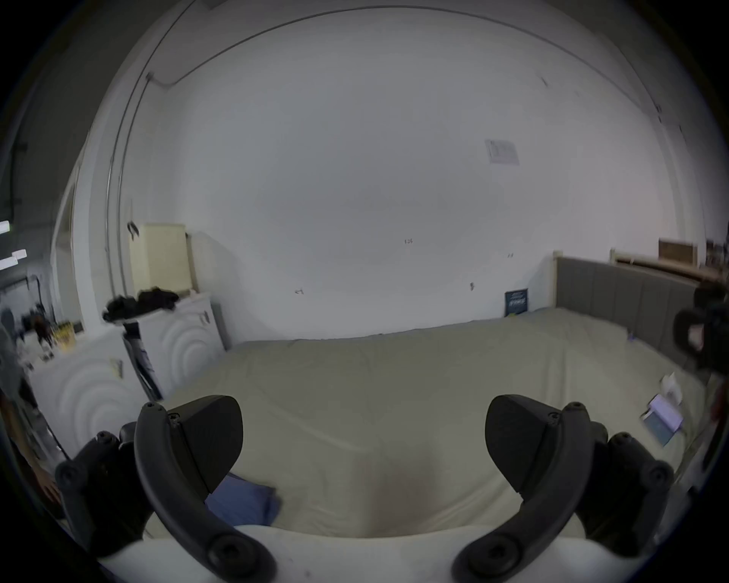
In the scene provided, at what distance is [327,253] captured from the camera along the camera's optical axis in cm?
116.1

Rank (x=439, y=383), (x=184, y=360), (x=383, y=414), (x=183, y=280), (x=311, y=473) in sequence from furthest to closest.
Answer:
(x=183, y=280), (x=184, y=360), (x=439, y=383), (x=383, y=414), (x=311, y=473)

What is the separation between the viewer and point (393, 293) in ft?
3.839

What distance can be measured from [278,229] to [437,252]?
91.1 cm

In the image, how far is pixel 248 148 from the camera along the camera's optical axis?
1062mm

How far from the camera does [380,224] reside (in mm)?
1103

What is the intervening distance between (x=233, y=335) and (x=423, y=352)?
1.285 m

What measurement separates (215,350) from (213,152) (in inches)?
53.83

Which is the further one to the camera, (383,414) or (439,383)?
(439,383)

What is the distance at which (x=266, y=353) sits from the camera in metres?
1.082

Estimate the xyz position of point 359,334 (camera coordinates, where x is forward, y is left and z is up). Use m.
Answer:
(1.237, 0.029, -0.243)

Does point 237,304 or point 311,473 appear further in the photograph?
point 237,304

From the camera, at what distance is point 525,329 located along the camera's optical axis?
0.777 metres

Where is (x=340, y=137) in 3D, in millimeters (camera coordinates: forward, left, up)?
(1013, 137, 874)

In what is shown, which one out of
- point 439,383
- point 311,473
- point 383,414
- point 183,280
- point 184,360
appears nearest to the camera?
point 311,473

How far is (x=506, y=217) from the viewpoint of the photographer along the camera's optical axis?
39.96 inches

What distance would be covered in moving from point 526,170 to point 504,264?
0.618 metres

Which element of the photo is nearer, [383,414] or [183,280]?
[383,414]

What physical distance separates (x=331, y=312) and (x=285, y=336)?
0.358 meters

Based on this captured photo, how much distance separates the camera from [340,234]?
1.134 m

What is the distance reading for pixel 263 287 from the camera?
1.245 meters

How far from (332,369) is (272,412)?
0.309 metres

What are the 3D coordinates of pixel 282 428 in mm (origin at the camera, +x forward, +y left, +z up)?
(522, 239, -397)
